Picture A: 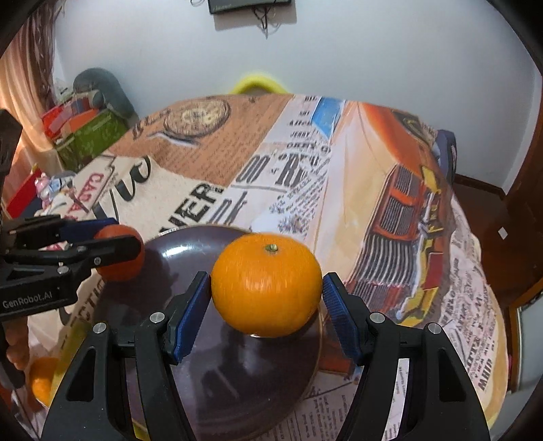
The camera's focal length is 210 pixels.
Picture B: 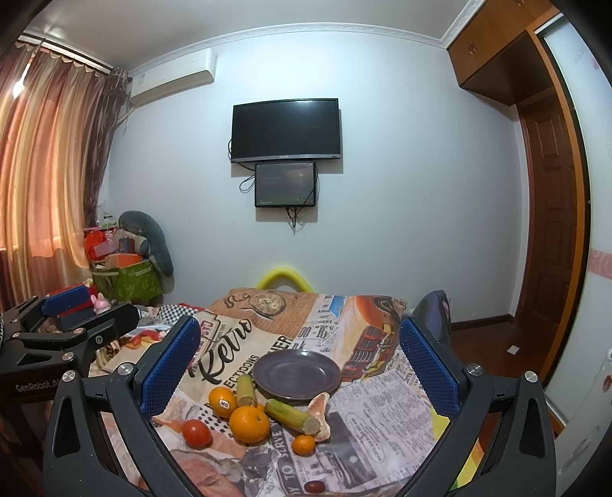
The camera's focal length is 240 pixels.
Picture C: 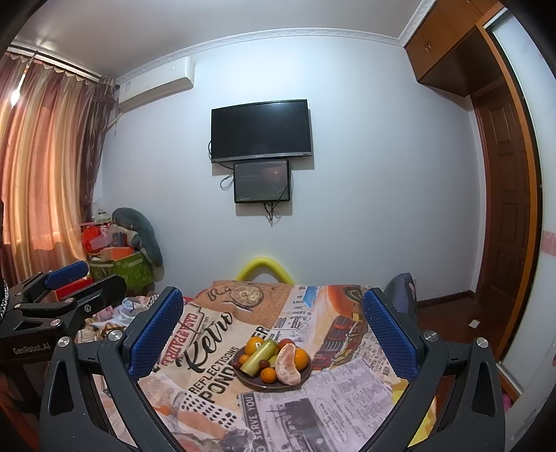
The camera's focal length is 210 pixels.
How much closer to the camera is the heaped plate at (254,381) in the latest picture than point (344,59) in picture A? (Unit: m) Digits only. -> 0.351
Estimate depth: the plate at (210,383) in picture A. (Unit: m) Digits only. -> 0.116
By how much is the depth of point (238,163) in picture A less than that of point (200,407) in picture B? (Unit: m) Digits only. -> 0.068
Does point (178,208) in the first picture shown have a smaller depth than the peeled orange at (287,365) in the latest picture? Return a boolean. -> true
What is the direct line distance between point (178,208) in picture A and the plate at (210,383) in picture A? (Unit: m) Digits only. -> 0.195
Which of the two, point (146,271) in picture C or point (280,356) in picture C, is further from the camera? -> point (146,271) in picture C
